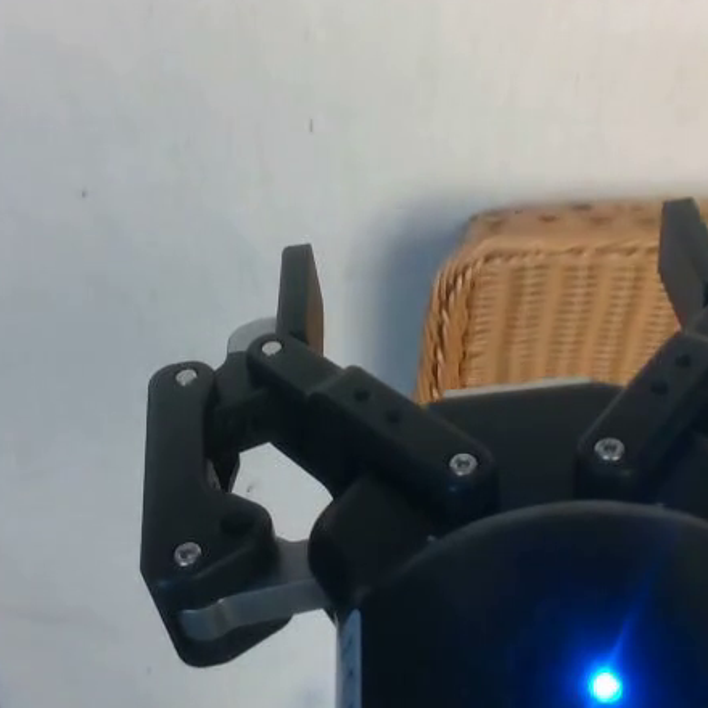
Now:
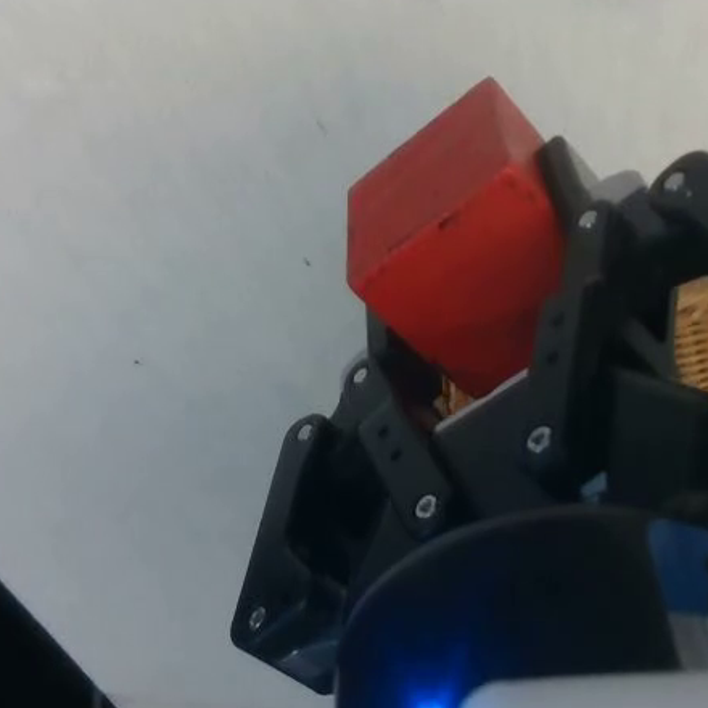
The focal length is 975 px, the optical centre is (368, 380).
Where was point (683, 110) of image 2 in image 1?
[699, 63]
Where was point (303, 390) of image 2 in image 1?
[257, 257]
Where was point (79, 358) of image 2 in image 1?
[17, 174]
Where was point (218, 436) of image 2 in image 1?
[147, 290]
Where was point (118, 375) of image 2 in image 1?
[57, 203]
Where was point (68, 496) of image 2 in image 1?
out of view
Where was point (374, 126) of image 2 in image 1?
[431, 2]
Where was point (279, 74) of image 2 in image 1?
out of view
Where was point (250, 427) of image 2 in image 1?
[186, 285]
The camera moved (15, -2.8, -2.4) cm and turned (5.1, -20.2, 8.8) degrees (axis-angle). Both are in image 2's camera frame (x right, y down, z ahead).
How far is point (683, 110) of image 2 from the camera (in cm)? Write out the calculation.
Same point in image 1: (699, 63)
Lens distortion: small
With the camera's turn undone = (699, 63) rotated by (-5.1, 20.2, -8.8) degrees = (1075, 20)
Shift in x = 1075 − 683 = 392 px
Pixels from centre = 1075 − 368 = 707 px
Depth = (focal length × move right − pixels from centre × move ahead) / shift = (975 × 15 − 707 × (-2.4)) / 392 = (14625 − (-1696.8)) / 392 = 16321.8 / 392 = 41.6 cm
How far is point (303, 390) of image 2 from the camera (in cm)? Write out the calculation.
Same point in image 1: (257, 257)
Lens distortion: small
With the camera's turn undone = (257, 257) rotated by (-5.1, 20.2, -8.8) degrees = (593, 335)
Shift in x = 593 − 303 = 290 px
Pixels from centre = 593 − 368 = 225 px
Depth = (focal length × move right − pixels from centre × move ahead) / shift = (975 × 15 − 225 × (-2.4)) / 290 = (14625 − (-540)) / 290 = 15165 / 290 = 52.3 cm
